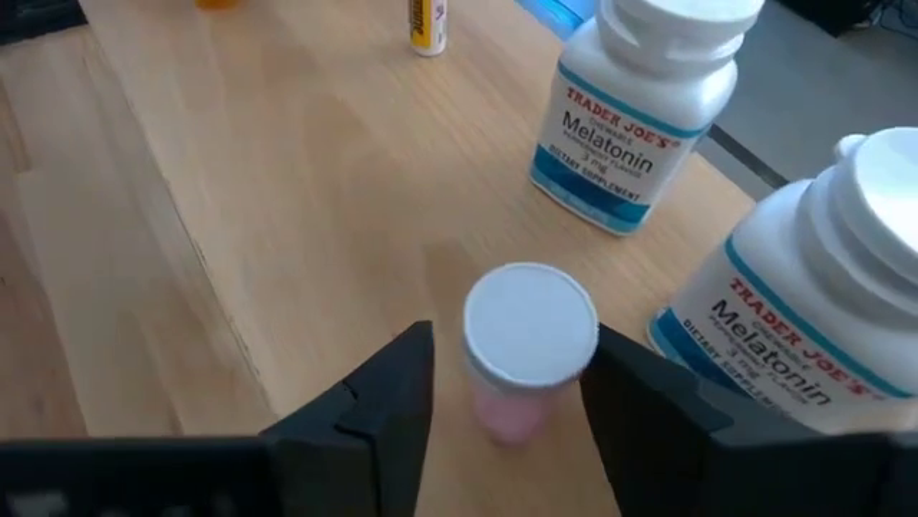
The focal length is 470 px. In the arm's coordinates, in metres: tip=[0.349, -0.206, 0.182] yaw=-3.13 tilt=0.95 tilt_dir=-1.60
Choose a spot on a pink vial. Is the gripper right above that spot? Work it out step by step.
Pink vial: at (530, 345)
Going straight down, the gripper lands at: (513, 336)
Gap right in the image ≈ 0.000 m
Gap up in the image ≈ -0.010 m
Image right, in the arm's axes = (cos(yaw), sin(yaw)) = (cos(-3.13), sin(-3.13)) = (-1.000, -0.012)
Image up, in the arm's axes = (-sin(yaw), cos(yaw)) = (0.012, -1.000)
Move = gap right × image right + gap up × image up = 0.000 × (-1.000, -0.012) + (-0.010) × (0.012, -1.000) = (0.000, 0.010) m
Target = tip + move = (0.349, -0.206) + (0.000, 0.010) = (0.349, -0.196) m
Length of the move = √(0.000² + 0.010²) = 0.010 m
Lined up (within 0.02 m)? 0.010 < 0.02, so yes
